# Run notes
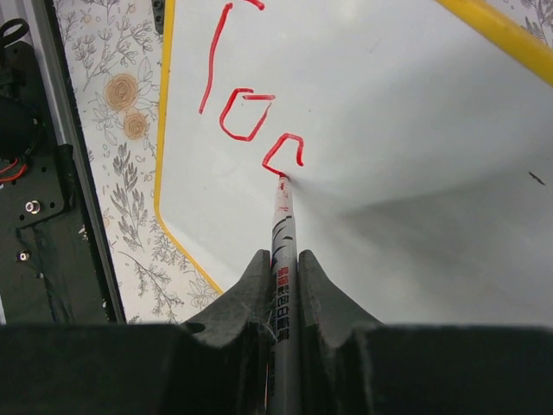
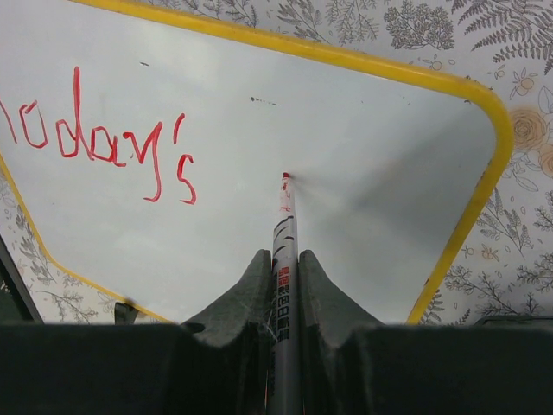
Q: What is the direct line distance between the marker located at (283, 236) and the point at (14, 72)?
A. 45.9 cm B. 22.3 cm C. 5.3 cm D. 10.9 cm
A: B.
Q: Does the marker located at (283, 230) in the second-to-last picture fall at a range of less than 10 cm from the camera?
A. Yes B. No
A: B.
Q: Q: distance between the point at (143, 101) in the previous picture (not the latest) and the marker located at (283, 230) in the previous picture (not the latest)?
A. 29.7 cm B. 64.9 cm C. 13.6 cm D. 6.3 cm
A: A.
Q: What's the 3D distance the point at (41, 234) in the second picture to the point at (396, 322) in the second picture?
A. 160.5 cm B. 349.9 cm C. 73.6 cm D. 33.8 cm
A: D.
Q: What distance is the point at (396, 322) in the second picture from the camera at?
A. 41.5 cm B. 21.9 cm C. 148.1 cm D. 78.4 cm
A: B.
